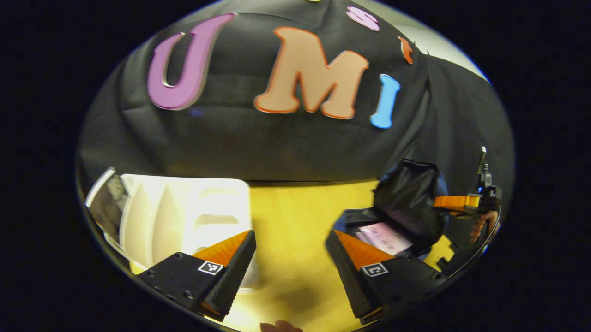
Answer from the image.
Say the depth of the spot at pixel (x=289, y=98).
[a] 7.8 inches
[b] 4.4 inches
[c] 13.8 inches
[c]

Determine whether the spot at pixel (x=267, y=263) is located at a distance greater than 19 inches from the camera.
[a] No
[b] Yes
[a]

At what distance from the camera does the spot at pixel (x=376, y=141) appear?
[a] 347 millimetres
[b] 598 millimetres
[b]

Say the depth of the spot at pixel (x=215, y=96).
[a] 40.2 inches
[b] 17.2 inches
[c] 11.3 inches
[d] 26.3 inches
[c]

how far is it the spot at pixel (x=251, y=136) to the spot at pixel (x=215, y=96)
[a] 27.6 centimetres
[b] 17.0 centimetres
[b]

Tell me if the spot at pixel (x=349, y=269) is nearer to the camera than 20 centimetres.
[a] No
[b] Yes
[b]

